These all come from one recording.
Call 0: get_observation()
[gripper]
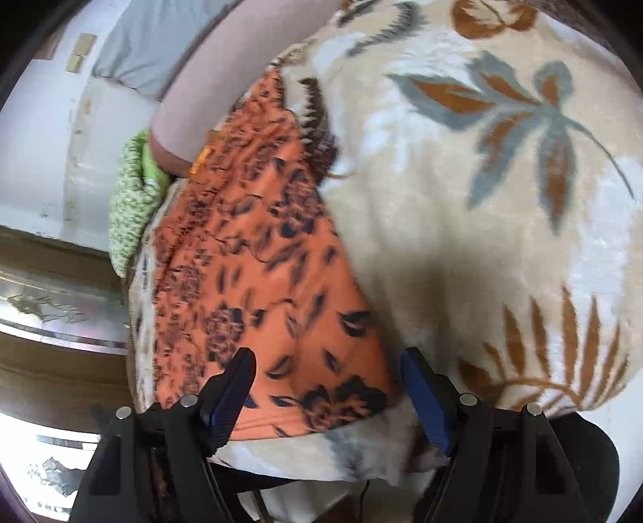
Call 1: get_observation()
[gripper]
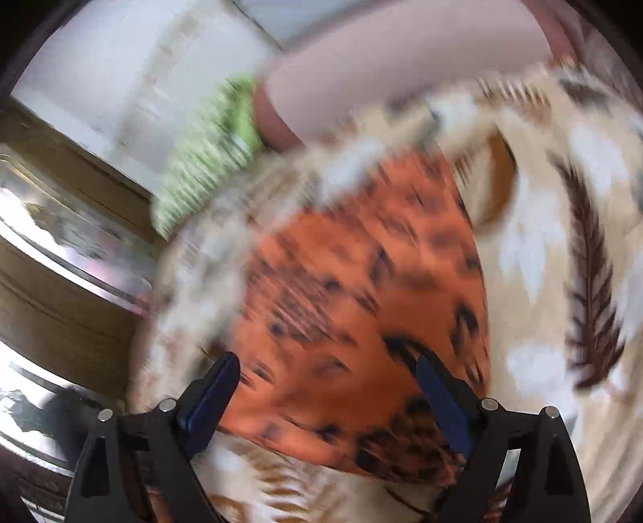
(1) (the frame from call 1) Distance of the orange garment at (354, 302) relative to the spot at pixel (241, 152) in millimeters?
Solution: 473 millimeters
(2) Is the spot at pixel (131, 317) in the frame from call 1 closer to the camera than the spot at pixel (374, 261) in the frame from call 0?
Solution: No
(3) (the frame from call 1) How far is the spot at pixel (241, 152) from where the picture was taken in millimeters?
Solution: 476 millimeters
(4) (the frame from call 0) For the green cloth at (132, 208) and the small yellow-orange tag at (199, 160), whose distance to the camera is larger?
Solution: The green cloth
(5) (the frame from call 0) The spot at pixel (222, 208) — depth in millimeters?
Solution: 292 millimeters
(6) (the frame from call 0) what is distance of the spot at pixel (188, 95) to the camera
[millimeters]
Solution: 428 millimeters
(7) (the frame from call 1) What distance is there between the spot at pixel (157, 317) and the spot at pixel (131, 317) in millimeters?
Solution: 489 millimeters
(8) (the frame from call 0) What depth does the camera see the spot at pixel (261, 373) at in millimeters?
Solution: 172 millimeters
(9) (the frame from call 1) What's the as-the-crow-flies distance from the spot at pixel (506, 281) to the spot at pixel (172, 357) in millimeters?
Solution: 541 millimeters
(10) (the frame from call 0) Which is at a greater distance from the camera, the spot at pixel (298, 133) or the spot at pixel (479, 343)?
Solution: The spot at pixel (298, 133)
